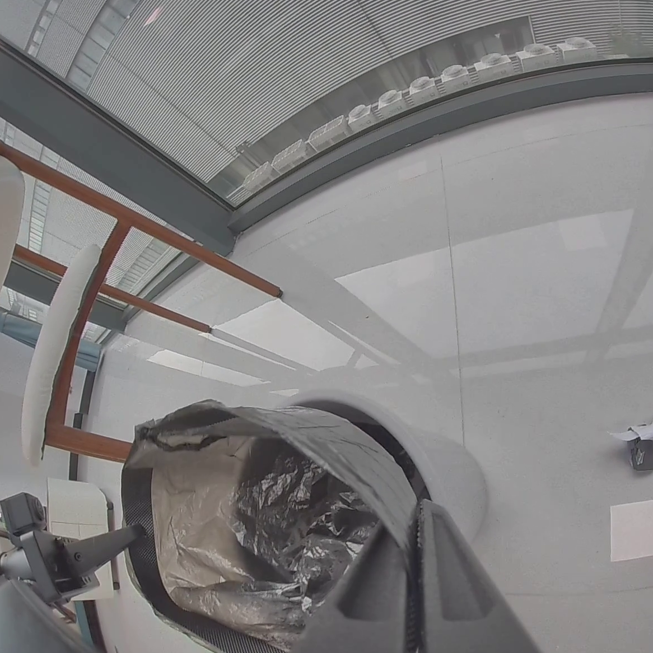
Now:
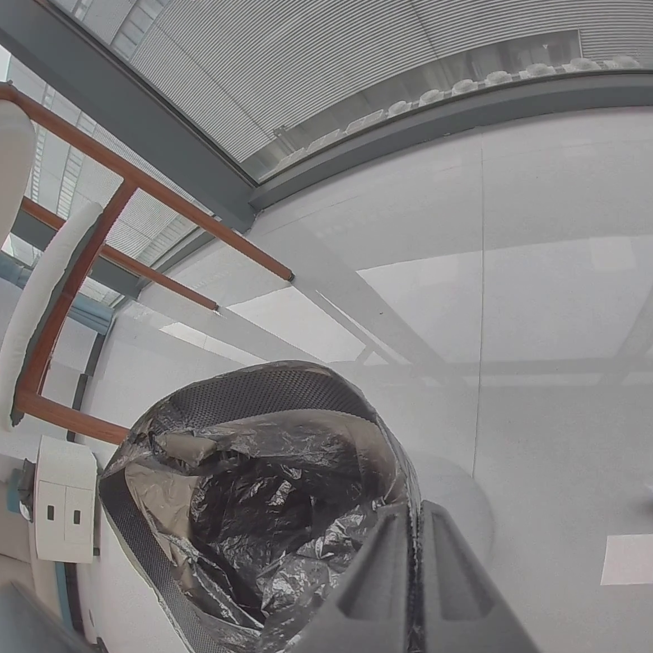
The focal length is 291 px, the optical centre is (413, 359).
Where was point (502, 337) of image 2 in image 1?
[477, 327]
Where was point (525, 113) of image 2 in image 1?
[481, 117]
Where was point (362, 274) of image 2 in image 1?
[341, 281]
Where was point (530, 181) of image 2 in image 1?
[490, 182]
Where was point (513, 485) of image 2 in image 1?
[502, 456]
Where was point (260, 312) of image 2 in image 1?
[250, 329]
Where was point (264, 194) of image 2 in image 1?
[242, 217]
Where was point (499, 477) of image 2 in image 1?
[489, 450]
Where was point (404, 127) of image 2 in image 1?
[368, 140]
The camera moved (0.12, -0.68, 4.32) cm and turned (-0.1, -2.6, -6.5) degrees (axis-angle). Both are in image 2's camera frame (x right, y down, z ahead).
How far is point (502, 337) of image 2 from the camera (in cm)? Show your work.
Match in image 1: (477, 327)
Lens distortion: small
With the camera's turn undone = (477, 327) rotated by (0.1, 2.6, 6.5) degrees = (494, 334)
Shift in x = 494 - 502 = -8 px, too small to triangulate
Depth: about 35.4 cm
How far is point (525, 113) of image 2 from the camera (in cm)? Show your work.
Match in image 1: (481, 117)
Lens distortion: too large to triangulate
Depth: about 46.3 cm
